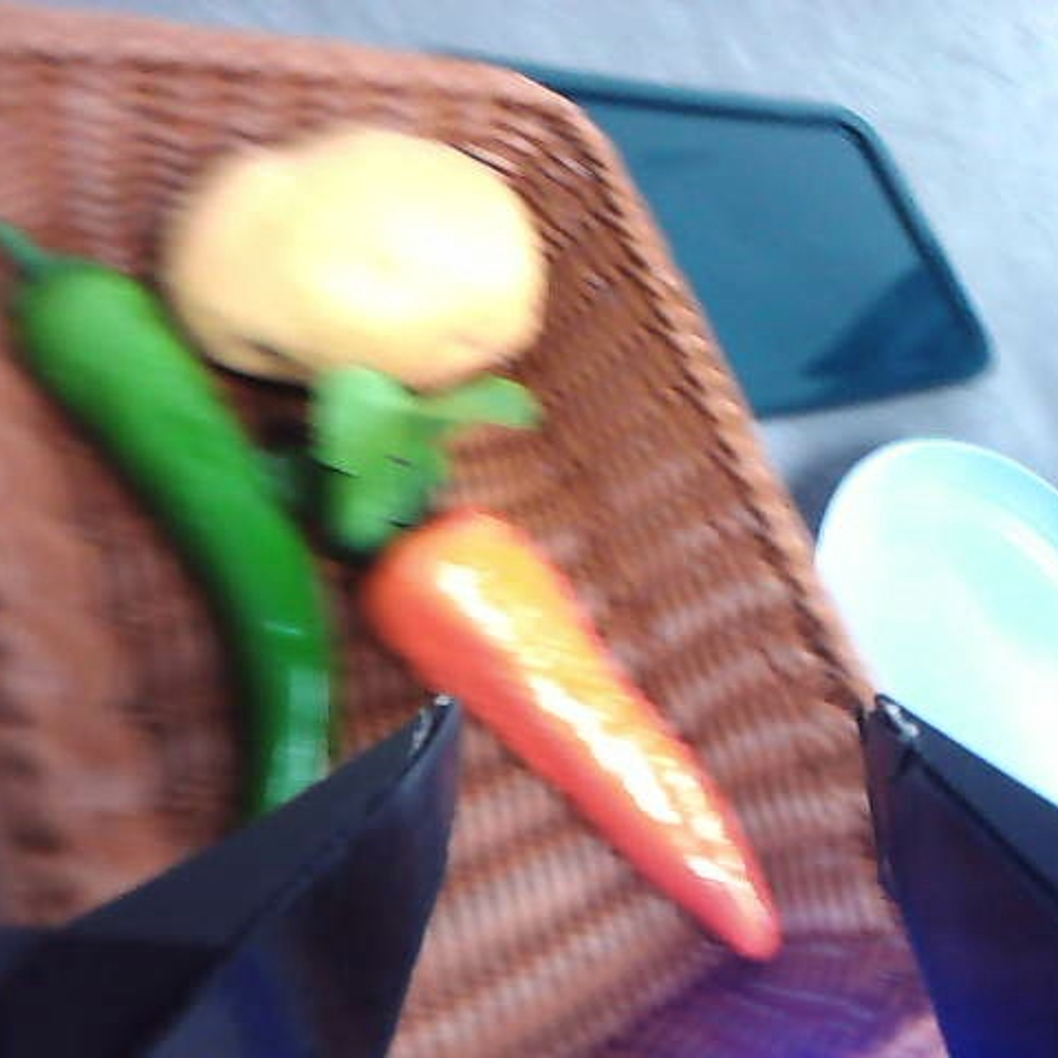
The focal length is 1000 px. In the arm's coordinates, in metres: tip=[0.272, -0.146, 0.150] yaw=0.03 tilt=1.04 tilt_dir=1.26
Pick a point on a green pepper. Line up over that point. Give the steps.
Green pepper: pixel (188, 488)
Where the gripper would land: (375, 933)
Gap right in the image ≈ -0.065 m
Gap up in the image ≈ 0.076 m
Image right, in the arm's axes = (cos(yaw), sin(yaw)) = (cos(0.03), sin(0.03)) = (1.000, 0.030)
Image up, in the arm's axes = (-sin(yaw), cos(yaw)) = (-0.030, 1.000)
Move = gap right × image right + gap up × image up = -0.065 × (1.000, 0.030) + 0.076 × (-0.030, 1.000) = (-0.067, 0.074) m
New position = tip + move = (0.272, -0.146) + (-0.067, 0.074) = (0.205, -0.072) m
Length of the move = √((-0.067)² + 0.074²) = 0.100 m
Already lined up (within 0.02 m)? 0.100 ≥ 0.02, so no
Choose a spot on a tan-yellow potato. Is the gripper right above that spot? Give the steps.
Tan-yellow potato: pixel (358, 254)
Where the gripper would land: (375, 933)
Gap right in the image ≈ -0.046 m
Gap up in the image ≈ 0.131 m
Image right, in the arm's axes = (cos(yaw), sin(yaw)) = (cos(0.03), sin(0.03)) = (1.000, 0.030)
Image up, in the arm's axes = (-sin(yaw), cos(yaw)) = (-0.030, 1.000)
Move = gap right × image right + gap up × image up = -0.046 × (1.000, 0.030) + 0.131 × (-0.030, 1.000) = (-0.050, 0.130) m
New position = tip + move = (0.272, -0.146) + (-0.050, 0.130) = (0.222, -0.016) m
Length of the move = √((-0.050)² + 0.130²) = 0.139 m
Lined up (within 0.02 m)? 0.139 ≥ 0.02, so no
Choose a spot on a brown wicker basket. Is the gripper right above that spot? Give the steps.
Brown wicker basket: pixel (691, 505)
Where the gripper would land: (375, 933)
Gap right in the image ≈ 0.059 m
Gap up in the image ≈ 0.114 m
Image right, in the arm's axes = (cos(yaw), sin(yaw)) = (cos(0.03), sin(0.03)) = (1.000, 0.030)
Image up, in the arm's axes = (-sin(yaw), cos(yaw)) = (-0.030, 1.000)
Move = gap right × image right + gap up × image up = 0.059 × (1.000, 0.030) + 0.114 × (-0.030, 1.000) = (0.056, 0.116) m
New position = tip + move = (0.272, -0.146) + (0.056, 0.116) = (0.328, -0.030) m
Length of the move = √(0.056² + 0.116²) = 0.129 m
Lined up (within 0.02 m)? 0.129 ≥ 0.02, so no
